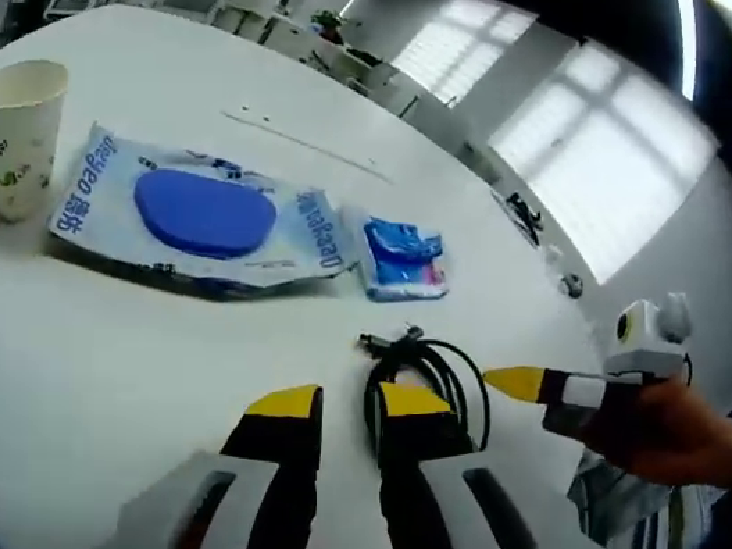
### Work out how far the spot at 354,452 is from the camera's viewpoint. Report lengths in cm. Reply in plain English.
That's 15.4 cm.

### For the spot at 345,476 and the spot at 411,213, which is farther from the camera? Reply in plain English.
The more distant is the spot at 411,213.

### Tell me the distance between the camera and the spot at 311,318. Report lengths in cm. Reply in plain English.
Depth: 19.8 cm.

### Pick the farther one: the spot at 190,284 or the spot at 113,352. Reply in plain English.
The farther one is the spot at 190,284.

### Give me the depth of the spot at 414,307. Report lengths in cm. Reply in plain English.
Maybe 28.4 cm.

